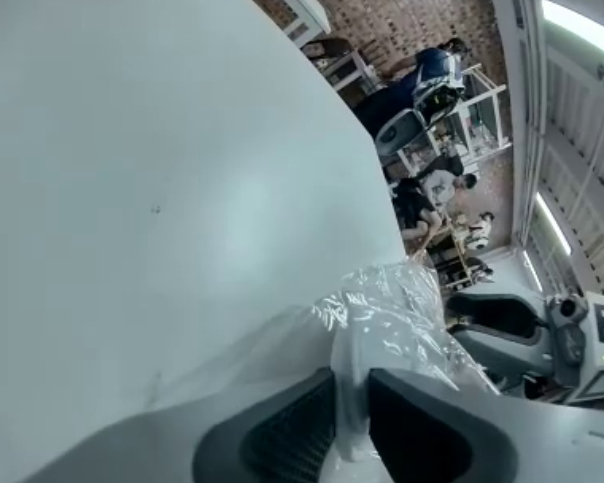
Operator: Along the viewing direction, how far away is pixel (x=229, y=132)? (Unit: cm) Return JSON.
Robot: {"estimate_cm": 18}
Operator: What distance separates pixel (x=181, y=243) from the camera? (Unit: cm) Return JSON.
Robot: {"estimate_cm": 12}
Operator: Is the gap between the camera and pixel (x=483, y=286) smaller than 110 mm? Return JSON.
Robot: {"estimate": false}
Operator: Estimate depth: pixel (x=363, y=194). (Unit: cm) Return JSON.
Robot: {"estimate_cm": 35}
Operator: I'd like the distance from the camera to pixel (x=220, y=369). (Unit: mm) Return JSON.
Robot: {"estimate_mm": 107}
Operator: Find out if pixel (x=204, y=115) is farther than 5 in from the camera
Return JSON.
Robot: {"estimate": true}
